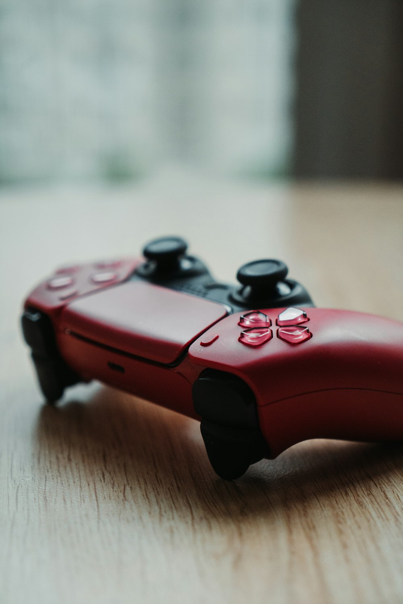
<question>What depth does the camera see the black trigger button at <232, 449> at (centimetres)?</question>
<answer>approx. 29.0 centimetres</answer>
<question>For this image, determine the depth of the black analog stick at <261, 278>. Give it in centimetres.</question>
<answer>approx. 32.6 centimetres</answer>
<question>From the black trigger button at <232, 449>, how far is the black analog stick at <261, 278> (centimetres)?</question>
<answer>approx. 6.8 centimetres</answer>
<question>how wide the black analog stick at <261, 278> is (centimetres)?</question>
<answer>approx. 2.0 centimetres</answer>
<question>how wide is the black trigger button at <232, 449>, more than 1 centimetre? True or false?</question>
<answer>true</answer>
